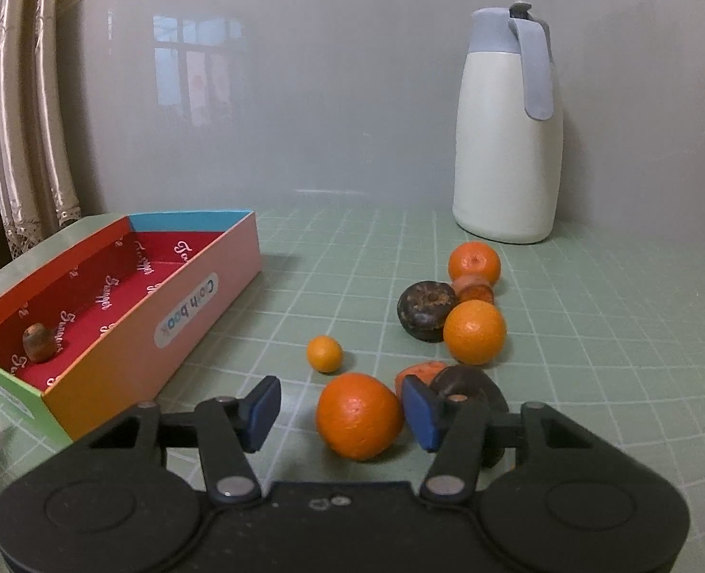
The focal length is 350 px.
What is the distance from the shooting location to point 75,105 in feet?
1.655

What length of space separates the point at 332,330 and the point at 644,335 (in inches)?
9.66

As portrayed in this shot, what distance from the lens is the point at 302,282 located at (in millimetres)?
296

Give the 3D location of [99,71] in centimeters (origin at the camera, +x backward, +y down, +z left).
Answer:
(-46.5, -42.8, 48.6)

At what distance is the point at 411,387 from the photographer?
0.375 feet

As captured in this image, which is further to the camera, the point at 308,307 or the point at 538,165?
the point at 538,165

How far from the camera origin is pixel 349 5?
0.363 m

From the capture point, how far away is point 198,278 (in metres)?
0.216

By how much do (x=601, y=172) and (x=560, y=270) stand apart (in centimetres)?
22.2

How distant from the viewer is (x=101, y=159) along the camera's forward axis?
0.557 meters

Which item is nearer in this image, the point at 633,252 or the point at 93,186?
the point at 633,252

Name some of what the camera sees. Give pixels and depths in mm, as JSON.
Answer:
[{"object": "large orange", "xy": [365, 405], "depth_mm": 135}, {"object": "grey lid", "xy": [493, 32], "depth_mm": 264}, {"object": "colourful box", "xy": [197, 305], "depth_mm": 217}]

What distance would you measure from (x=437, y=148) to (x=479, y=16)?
0.193 meters

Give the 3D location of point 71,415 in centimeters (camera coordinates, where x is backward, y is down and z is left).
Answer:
(-11.3, 5.6, 12.5)

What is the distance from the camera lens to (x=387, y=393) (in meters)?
0.142

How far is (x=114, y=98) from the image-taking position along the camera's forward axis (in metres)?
0.489

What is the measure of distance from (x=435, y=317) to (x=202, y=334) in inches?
6.06

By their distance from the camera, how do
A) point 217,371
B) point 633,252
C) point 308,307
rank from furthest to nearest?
point 633,252
point 308,307
point 217,371
